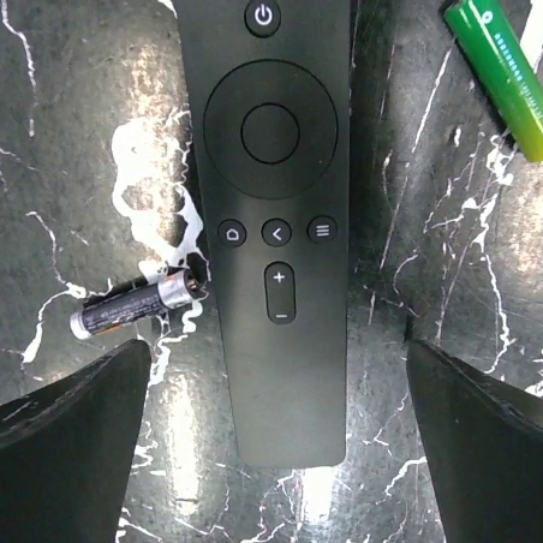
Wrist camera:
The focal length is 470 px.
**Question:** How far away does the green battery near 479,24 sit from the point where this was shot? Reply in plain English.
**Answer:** About 102 mm from the camera.

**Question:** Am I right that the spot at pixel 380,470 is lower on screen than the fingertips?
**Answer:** Yes.

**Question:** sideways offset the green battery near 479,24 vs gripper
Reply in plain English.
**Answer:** For the green battery near 479,24: 45 mm to the right.

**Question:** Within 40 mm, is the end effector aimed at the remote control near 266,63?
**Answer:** no

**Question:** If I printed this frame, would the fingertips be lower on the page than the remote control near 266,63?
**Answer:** Yes.

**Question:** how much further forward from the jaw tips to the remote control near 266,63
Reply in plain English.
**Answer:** Around 25 mm to go.

